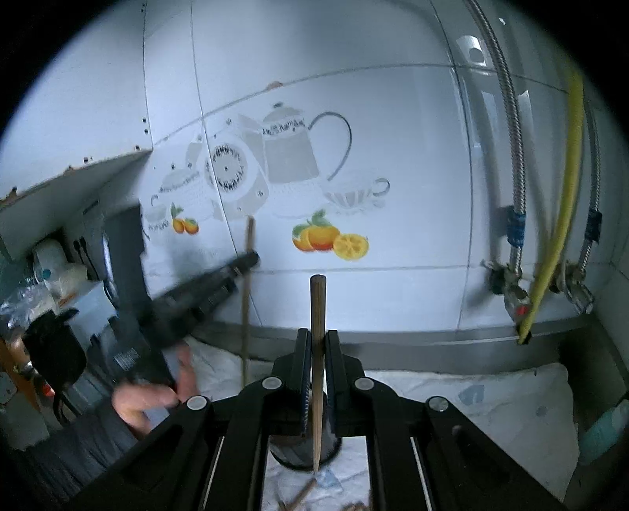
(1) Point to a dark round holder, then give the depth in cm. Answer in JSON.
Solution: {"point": [291, 451], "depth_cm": 22.3}
